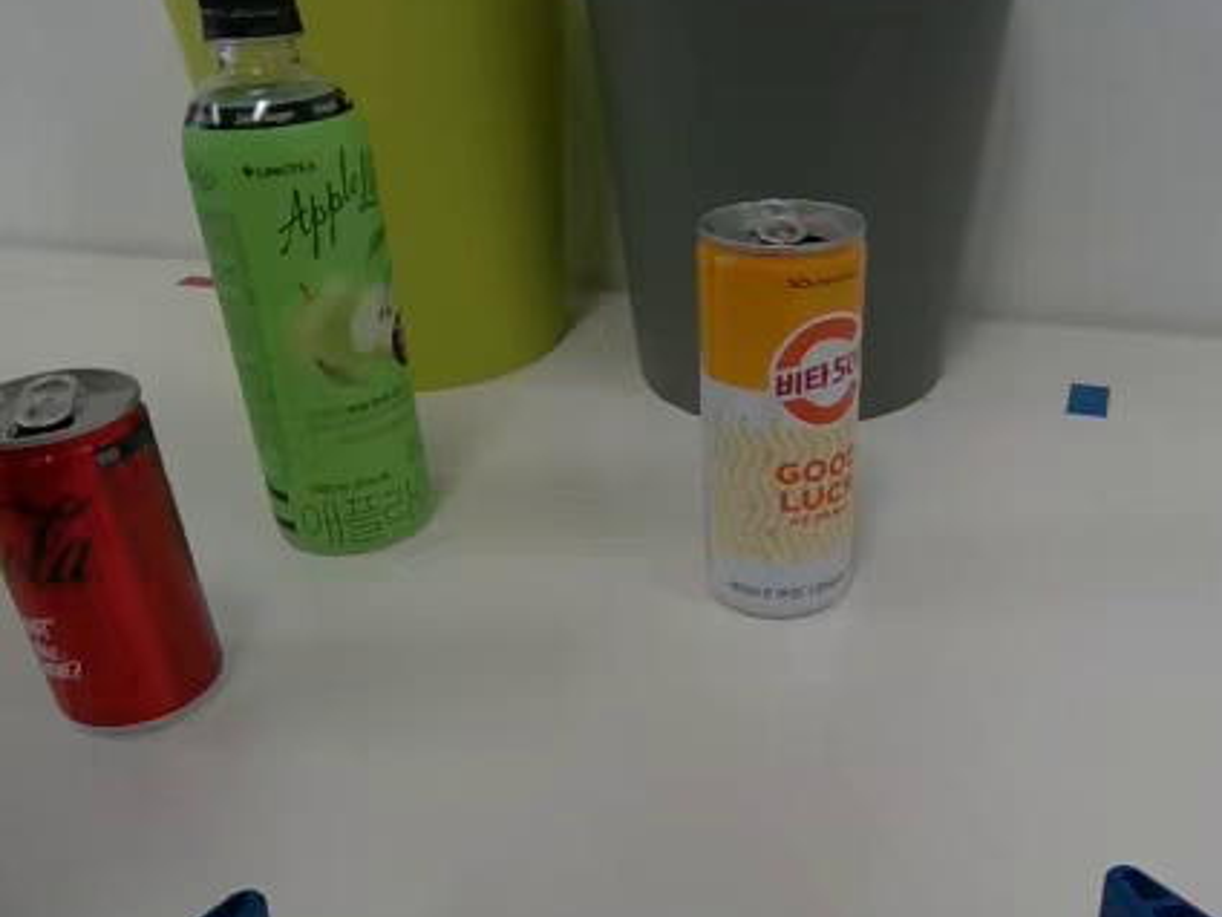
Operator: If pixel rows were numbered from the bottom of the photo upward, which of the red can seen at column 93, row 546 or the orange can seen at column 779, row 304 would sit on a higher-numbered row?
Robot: The orange can
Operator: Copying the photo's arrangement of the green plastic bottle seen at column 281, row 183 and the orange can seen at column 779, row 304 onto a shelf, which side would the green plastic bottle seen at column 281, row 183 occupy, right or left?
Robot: Left
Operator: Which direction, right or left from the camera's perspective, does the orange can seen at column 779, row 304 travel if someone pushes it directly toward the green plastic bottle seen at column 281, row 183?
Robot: Left
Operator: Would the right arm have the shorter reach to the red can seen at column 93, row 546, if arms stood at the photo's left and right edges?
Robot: No
